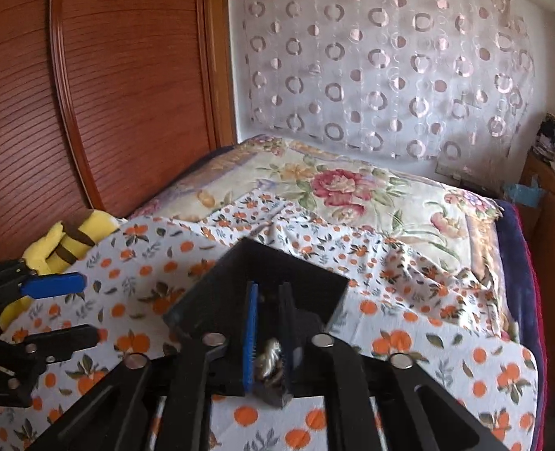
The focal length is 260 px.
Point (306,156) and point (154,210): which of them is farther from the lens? Point (306,156).
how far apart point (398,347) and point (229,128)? 86.9 inches.
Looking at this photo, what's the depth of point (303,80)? 68.3 inches.
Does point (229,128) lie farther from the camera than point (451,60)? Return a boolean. True
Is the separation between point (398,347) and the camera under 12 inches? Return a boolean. True
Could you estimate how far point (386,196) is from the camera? 37.4 inches.
